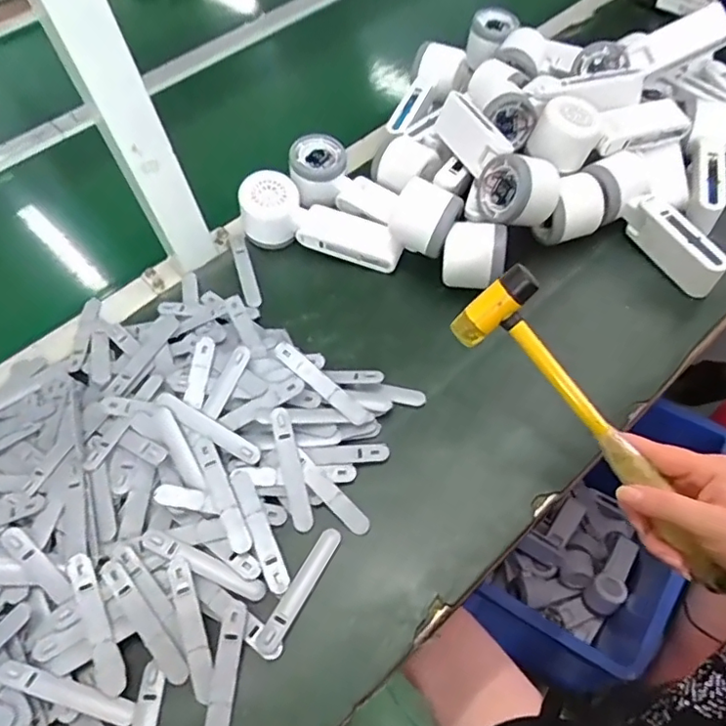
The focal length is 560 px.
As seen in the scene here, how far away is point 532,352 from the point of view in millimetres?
386

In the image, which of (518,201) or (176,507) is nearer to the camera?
(176,507)

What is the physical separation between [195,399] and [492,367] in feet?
0.818

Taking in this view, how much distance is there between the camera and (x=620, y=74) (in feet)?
1.839

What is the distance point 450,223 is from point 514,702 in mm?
486

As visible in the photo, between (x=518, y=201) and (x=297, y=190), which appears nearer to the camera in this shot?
(x=518, y=201)

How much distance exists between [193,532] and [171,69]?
1.031 meters

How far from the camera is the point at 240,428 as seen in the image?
442 millimetres

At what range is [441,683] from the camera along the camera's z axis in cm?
56.8

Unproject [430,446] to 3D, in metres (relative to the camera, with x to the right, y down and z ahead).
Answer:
(0.055, 0.069, 0.452)

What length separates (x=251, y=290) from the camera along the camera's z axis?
55.7 cm

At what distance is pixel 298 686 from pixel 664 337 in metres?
0.420

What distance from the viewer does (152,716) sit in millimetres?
345

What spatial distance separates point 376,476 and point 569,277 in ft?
0.893

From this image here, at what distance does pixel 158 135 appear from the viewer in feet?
1.586

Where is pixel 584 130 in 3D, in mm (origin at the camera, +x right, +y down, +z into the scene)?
(206, -215, 532)

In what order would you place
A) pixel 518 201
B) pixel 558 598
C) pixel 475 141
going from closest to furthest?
pixel 518 201, pixel 475 141, pixel 558 598

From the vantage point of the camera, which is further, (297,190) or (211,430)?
(297,190)

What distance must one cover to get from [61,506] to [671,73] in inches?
29.04

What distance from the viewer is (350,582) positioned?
1.257ft

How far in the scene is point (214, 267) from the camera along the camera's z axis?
1.911 ft

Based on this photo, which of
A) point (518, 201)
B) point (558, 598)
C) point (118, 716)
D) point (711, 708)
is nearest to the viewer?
point (711, 708)

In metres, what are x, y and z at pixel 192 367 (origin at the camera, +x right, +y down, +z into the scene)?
(-0.140, 0.005, 0.461)
